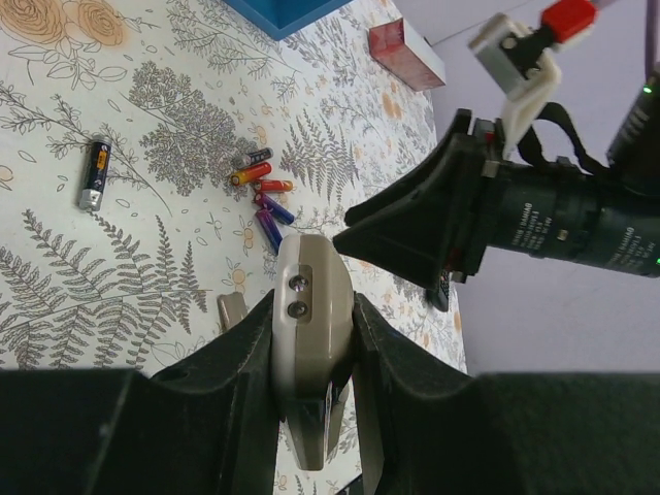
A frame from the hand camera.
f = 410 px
Of pixel (608, 285) and pixel (351, 341), which lies nearer to the camera?
pixel (351, 341)
Let me know the depth of pixel (20, 157). (Unit: cm) No need to be exact. Leave out the unit.
19
What's the distance from my viewpoint to pixel (557, 304)? (Unit: cm) No need to be exact. Leave out the unit.
73
Find the depth of pixel (388, 269). (Unit: cm) No need to be exact. Leave out the unit.
29
What is the depth value of pixel (42, 219)? (Unit: cm) No need to be exact. Leave out the unit.
20
Where along the depth axis is pixel (388, 451), counting from the camera? (Unit: cm) No need to be exact. Leave out the unit.
6
Distance from pixel (20, 157) to pixel (42, 219)? (Unit: cm) No need to be exact. Leave out the unit.
3
What's the 3D distance pixel (388, 269) to pixel (608, 285)? (Unit: cm) No need to be exact. Leave out the unit.
61
